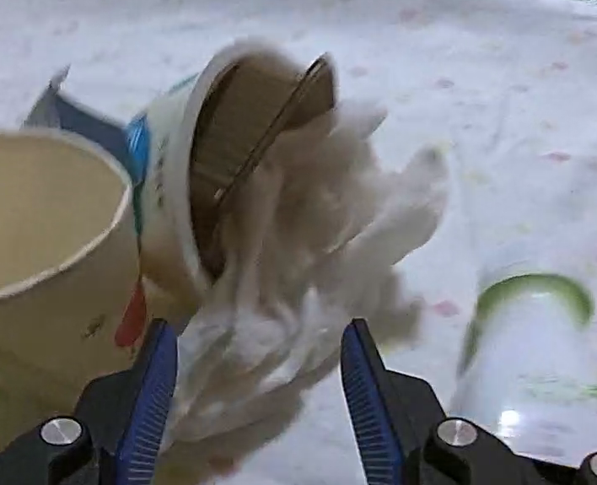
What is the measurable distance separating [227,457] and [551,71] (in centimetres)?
27.6

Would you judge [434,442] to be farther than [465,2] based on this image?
No

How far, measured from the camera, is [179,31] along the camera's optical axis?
31.7cm

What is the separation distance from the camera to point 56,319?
0.10m

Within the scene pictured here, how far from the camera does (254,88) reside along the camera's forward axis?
0.14 m

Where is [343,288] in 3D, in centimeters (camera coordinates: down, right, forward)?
(1.5, 1.4, 16.5)

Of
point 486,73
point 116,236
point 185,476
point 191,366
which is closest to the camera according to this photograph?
point 116,236

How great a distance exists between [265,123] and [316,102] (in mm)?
21

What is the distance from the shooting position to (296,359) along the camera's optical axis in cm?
15.2

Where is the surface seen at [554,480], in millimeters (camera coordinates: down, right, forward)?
(41, 44, 73)

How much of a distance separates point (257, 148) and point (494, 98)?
0.613 ft

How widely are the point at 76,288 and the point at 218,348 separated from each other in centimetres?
4.4

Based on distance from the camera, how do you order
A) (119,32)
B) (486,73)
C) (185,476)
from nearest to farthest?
1. (185,476)
2. (486,73)
3. (119,32)

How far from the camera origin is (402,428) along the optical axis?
8.4 centimetres

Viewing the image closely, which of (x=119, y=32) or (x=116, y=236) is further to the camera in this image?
(x=119, y=32)

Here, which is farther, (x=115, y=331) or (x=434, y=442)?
(x=115, y=331)

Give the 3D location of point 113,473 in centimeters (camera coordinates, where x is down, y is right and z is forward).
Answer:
(3.7, -2.8, 7.3)

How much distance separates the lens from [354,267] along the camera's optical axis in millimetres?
166

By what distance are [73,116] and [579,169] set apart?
0.23m

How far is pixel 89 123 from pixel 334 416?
0.12 m

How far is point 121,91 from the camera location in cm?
28.0

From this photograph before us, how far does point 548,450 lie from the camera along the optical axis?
0.339 feet

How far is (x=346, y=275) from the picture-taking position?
6.49 inches
